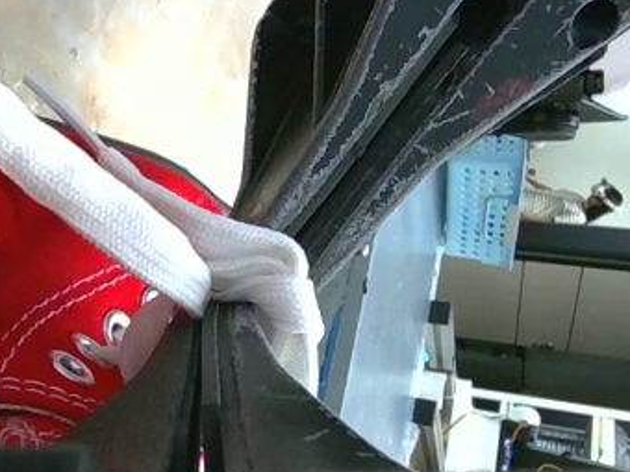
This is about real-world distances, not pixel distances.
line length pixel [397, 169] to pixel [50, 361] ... 6.8 cm
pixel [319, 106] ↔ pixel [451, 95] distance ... 2.7 cm
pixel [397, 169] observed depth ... 14.5 cm
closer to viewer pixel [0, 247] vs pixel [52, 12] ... pixel [0, 247]
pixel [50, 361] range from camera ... 12.7 cm
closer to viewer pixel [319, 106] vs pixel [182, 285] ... pixel [182, 285]
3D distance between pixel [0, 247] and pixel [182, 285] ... 2.8 cm
